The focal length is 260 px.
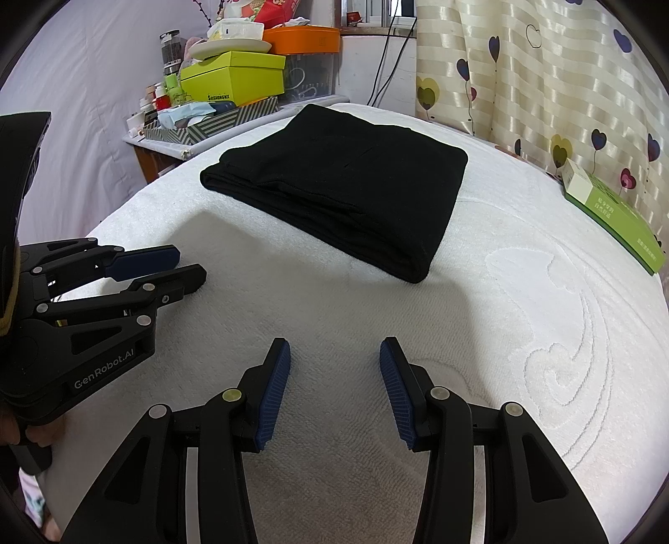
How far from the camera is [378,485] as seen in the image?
8.5cm

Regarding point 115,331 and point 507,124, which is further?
point 507,124

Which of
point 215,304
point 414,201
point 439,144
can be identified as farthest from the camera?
point 439,144

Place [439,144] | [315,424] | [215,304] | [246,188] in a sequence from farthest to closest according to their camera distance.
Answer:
[439,144] > [246,188] > [215,304] > [315,424]

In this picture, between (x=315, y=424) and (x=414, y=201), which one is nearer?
(x=315, y=424)

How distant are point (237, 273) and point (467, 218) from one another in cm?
18.9

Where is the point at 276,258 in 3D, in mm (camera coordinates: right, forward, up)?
(-37, 167, 15)

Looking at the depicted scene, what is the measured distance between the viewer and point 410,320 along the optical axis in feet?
0.451

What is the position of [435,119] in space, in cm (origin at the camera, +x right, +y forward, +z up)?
(21.1, 42.1, 32.9)

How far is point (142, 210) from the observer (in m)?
0.214

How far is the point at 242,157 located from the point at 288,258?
0.379 ft

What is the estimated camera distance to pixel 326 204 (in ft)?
0.525

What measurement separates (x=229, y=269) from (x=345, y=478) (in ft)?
0.458

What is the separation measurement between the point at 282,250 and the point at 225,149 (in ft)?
0.762

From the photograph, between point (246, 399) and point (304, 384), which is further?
point (304, 384)

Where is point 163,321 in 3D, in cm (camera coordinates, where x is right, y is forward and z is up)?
(-10.4, 13.4, -2.5)

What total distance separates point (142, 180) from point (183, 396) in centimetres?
112.8

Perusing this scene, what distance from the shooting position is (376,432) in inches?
3.96

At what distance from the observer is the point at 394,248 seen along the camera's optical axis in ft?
0.494

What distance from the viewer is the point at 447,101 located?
0.374m

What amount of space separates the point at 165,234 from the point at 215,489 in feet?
0.681

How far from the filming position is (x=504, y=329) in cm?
13.1

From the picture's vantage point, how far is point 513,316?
0.136 metres
